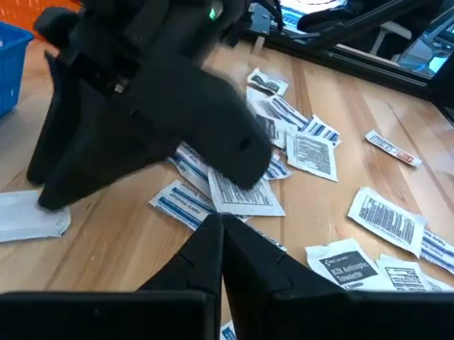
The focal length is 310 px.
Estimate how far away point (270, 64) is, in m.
0.46
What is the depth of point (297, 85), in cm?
42.7
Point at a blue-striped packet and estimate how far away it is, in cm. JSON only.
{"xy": [317, 128], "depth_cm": 33.3}
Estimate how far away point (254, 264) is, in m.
0.07
